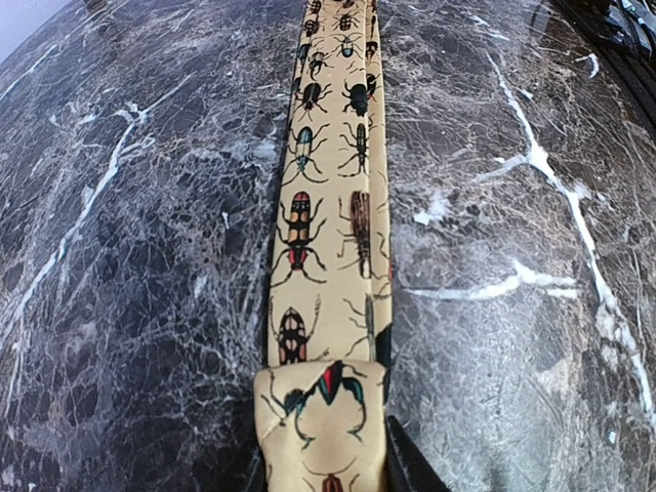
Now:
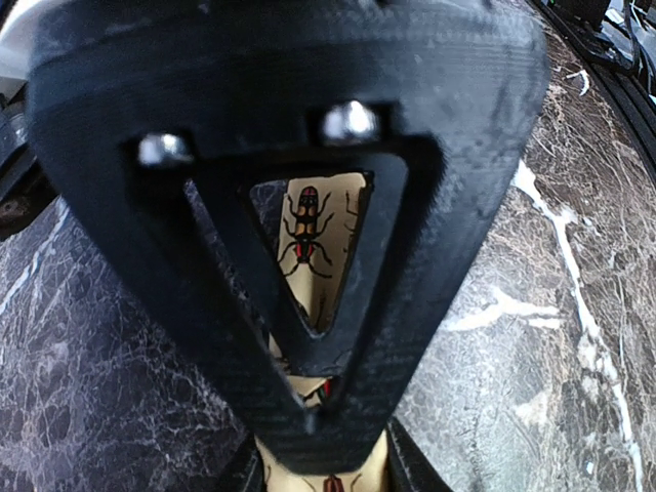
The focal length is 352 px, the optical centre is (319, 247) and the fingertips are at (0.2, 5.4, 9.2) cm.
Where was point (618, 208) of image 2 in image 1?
[631, 185]
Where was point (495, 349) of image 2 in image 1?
[515, 317]
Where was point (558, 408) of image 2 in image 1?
[579, 376]
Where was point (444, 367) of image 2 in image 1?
[467, 335]
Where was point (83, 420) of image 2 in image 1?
[111, 397]
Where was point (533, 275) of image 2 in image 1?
[550, 247]
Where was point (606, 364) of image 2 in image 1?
[624, 334]
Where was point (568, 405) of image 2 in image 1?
[588, 373]
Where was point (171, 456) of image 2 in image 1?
[200, 429]
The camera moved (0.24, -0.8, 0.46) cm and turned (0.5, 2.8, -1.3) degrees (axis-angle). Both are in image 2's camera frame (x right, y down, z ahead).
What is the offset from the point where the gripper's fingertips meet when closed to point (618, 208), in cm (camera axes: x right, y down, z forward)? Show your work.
In image 1: (631, 185)
Lens distortion: too large to triangulate
Depth by eye ≈ 14.0 cm
Right of the camera ≈ 16.0 cm
Down from the camera ≈ -2.1 cm
From the fingertips = (right, down, depth) - fingertips = (16.0, -2.1, 14.0) - (0.2, 5.4, 9.2) = (15.8, -7.5, 4.8) cm
If I closed now, would that point be between the fingertips? no
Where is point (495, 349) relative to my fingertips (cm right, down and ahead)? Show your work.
In image 1: (515, 317)
Lens distortion: too large to triangulate
Depth by eye ≈ 10.9 cm
Right of the camera ≈ 6.2 cm
Down from the camera ≈ 3.5 cm
From the fingertips = (right, down, depth) - fingertips = (6.2, 3.5, 10.9) - (0.2, 5.4, 9.2) = (6.0, -1.9, 1.7) cm
If I closed now, would that point be between the fingertips? no
